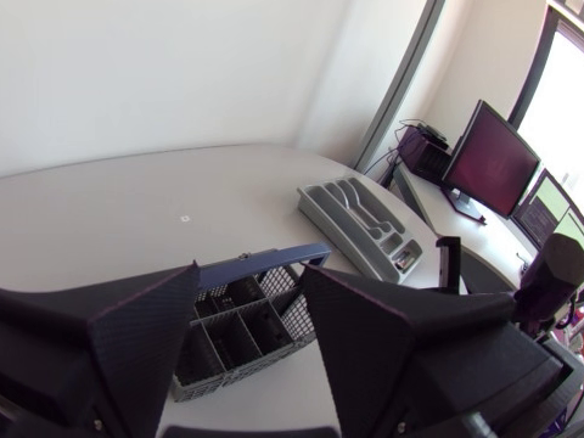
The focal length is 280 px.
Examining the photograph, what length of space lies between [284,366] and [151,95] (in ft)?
2.20

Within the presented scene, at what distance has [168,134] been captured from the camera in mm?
691

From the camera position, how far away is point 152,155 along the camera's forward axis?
0.68m

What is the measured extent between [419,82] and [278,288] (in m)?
1.77

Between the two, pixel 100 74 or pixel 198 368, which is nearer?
pixel 198 368

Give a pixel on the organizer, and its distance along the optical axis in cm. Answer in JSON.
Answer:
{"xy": [359, 225], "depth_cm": 71.0}

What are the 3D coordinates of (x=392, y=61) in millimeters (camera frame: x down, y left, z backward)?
(-781, -544, -1182)

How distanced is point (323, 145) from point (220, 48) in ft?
2.46

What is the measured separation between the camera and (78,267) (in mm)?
368

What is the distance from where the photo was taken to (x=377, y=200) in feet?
2.84

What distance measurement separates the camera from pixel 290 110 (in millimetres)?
962

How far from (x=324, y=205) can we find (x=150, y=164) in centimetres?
48.5

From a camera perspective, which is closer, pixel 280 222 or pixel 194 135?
pixel 280 222

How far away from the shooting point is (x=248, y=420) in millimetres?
322

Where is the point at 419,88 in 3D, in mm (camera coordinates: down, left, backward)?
(-873, -918, -1622)

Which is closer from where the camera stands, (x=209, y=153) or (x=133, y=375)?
(x=133, y=375)

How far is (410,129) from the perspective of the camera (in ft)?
4.66

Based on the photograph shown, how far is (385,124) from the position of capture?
0.98 m
